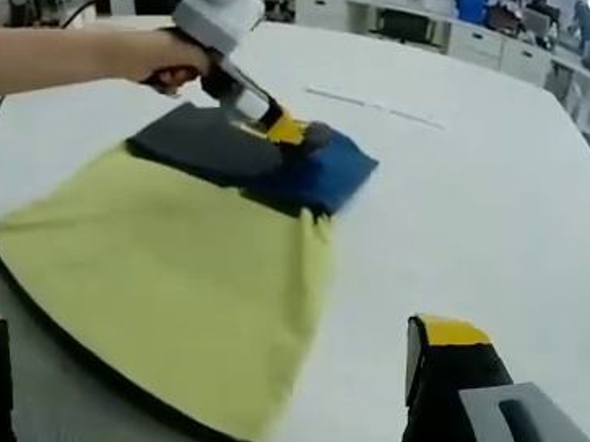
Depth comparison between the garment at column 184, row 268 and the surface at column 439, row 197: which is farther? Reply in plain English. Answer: Of the garment at column 184, row 268 and the surface at column 439, row 197, the camera is farther from the surface at column 439, row 197.
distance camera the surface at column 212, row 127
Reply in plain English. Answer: The distance from the camera to the surface at column 212, row 127 is 49.8 centimetres.
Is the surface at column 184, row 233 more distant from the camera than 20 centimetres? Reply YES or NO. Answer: YES
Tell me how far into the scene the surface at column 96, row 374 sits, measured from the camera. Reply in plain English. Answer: The distance between the lens and the surface at column 96, row 374 is 21.7 centimetres.
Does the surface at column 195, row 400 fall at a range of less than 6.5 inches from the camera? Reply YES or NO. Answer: NO
